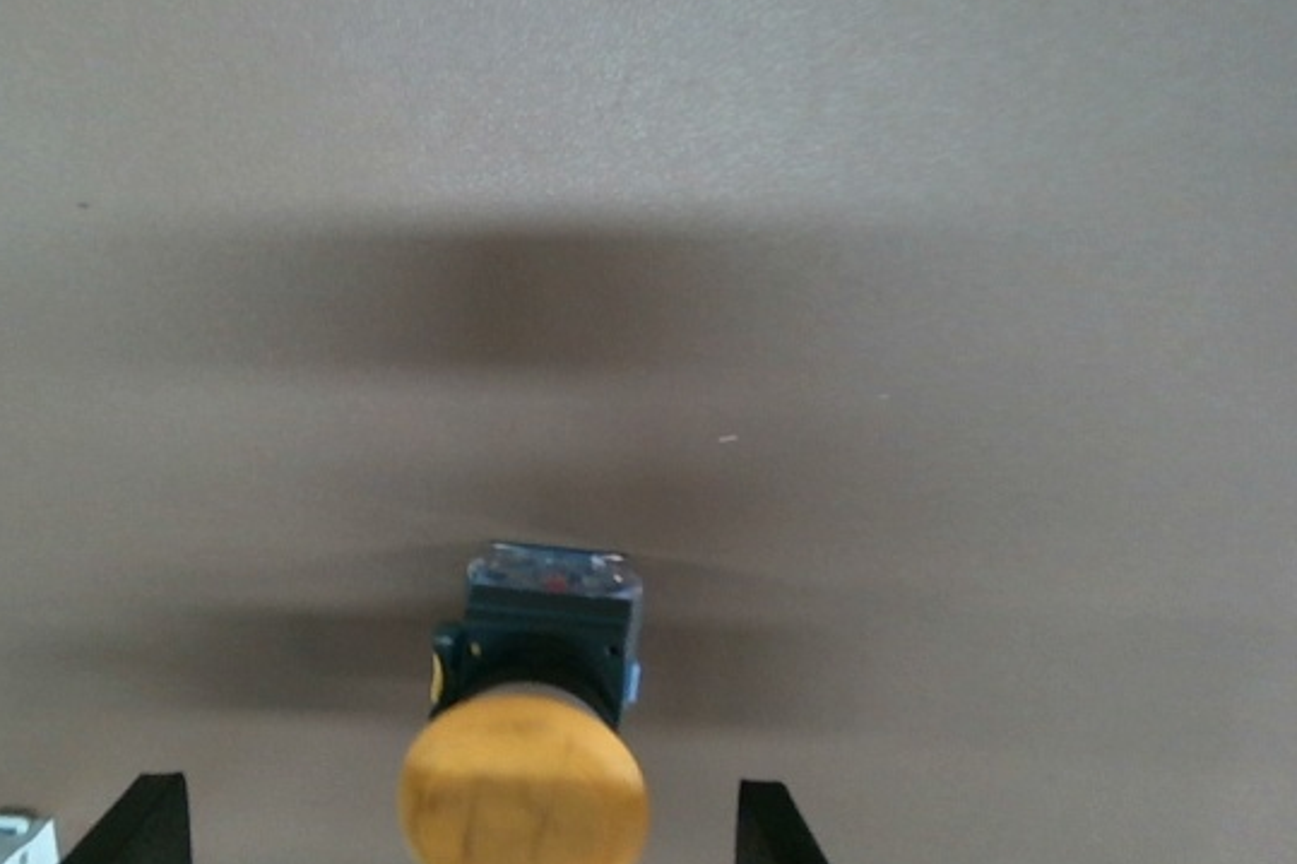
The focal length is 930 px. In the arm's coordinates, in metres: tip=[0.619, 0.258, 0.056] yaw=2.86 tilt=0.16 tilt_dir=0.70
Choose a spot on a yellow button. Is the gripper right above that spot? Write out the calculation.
Yellow button: pixel (523, 805)
Where the gripper would land: (471, 804)
Gap right in the picture ≈ 0.011 m
Gap up in the picture ≈ 0.015 m
Picture right, in the arm's axes = (cos(yaw), sin(yaw)) = (cos(2.86), sin(2.86)) = (-0.961, 0.278)
Picture up, in the arm's axes = (-sin(yaw), cos(yaw)) = (-0.278, -0.961)
Move = gap right × picture right + gap up × picture up = 0.011 × (-0.961, 0.278) + 0.015 × (-0.278, -0.961) = (-0.015, -0.011) m
New position = tip + move = (0.619, 0.258) + (-0.015, -0.011) = (0.604, 0.247) m
Length of the move = √((-0.015)² + (-0.011)²) = 0.019 m
Lined up (within 0.02 m)? 0.019 < 0.02, so yes
